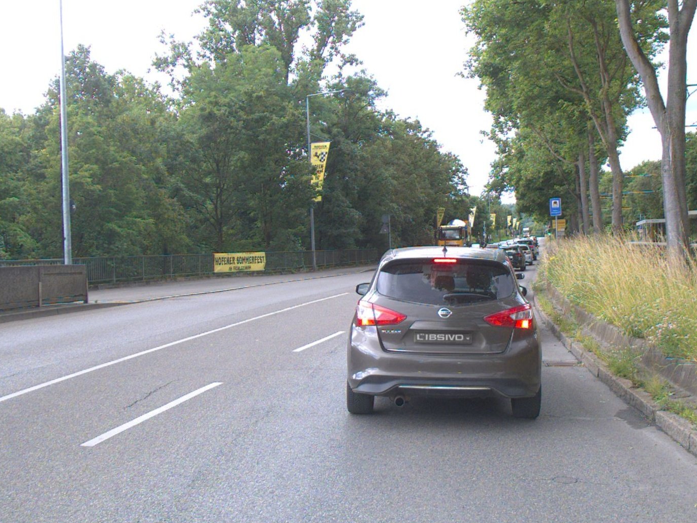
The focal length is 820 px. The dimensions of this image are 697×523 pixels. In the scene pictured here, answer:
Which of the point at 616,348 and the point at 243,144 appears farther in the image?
the point at 243,144

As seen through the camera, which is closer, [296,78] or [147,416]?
[147,416]

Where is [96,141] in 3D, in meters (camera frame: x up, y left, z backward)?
(4.68, 10.28, -34.14)

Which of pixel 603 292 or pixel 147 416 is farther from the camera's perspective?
pixel 603 292

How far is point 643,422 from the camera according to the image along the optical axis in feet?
23.6

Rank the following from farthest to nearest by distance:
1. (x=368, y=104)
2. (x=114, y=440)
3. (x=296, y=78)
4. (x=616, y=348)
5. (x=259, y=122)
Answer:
1. (x=368, y=104)
2. (x=296, y=78)
3. (x=259, y=122)
4. (x=616, y=348)
5. (x=114, y=440)

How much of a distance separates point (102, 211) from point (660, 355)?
29873 millimetres

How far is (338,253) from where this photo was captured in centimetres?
5627

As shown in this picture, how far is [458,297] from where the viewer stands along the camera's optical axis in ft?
23.0

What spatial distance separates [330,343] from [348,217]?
139 feet

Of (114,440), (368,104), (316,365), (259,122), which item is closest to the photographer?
(114,440)

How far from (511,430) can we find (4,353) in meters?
8.29

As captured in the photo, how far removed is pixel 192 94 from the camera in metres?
64.1

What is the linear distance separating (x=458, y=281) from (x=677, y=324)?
2.81 m

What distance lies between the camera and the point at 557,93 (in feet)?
88.2

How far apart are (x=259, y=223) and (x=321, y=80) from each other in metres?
20.2

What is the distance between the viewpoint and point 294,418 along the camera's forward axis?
753 cm

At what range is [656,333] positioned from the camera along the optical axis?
29.0 ft

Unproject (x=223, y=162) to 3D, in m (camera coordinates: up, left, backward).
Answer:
(5.29, 6.95, -46.23)

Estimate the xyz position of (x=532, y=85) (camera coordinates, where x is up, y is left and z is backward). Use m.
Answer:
(5.41, -5.90, -26.05)

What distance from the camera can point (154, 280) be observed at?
36.1 metres

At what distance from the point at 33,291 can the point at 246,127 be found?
2896cm

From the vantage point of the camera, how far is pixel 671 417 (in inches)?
270
